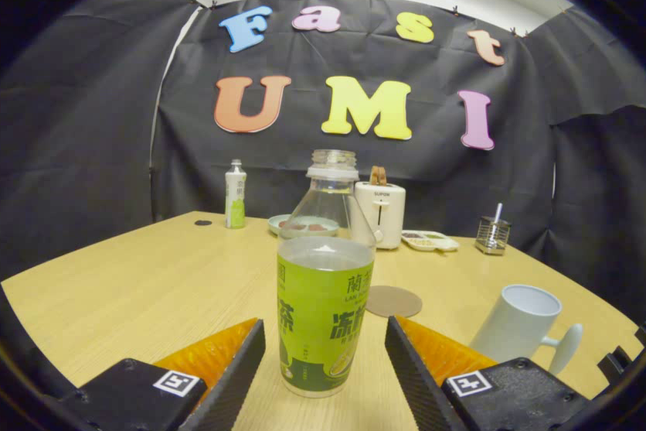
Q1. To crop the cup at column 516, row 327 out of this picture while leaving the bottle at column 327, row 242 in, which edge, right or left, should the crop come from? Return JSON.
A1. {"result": "right"}

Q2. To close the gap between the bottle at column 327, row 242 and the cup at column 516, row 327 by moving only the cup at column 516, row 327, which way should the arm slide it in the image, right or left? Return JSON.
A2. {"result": "left"}

